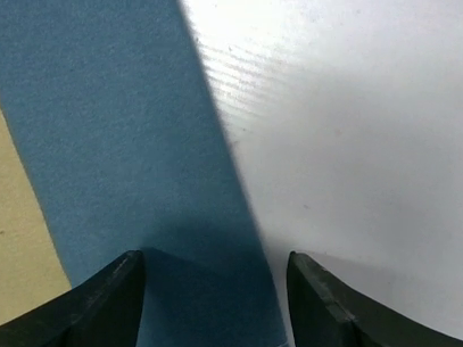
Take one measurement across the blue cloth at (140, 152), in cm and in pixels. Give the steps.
Physical size ≈ 6.7 cm
Opposite edges: (35, 193), (219, 122)
Apparent size = √((219 - 35)² + (193 - 122)²) = 197 px
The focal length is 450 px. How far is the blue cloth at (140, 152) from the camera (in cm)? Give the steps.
Depth = focal length · physical size / apparent size = 450 · 6.7 / 197 = 15.3 cm
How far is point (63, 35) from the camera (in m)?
0.143
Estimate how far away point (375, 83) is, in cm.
13.8
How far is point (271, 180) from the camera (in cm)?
14.6
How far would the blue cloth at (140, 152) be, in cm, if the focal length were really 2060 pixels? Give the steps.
Depth = focal length · physical size / apparent size = 2060 · 6.7 / 197 = 70.1 cm
